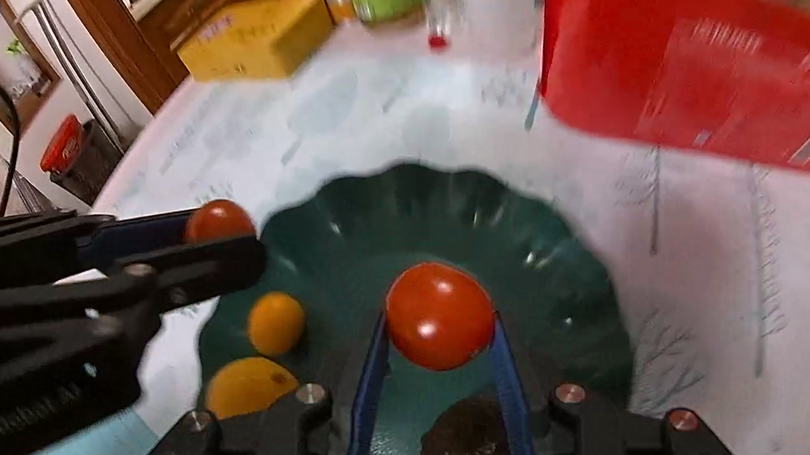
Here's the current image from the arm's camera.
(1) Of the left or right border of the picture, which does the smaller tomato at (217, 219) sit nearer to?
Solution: left
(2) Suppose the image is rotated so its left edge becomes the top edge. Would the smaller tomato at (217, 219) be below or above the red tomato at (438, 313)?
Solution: above
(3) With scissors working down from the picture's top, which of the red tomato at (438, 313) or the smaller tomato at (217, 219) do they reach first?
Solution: the smaller tomato
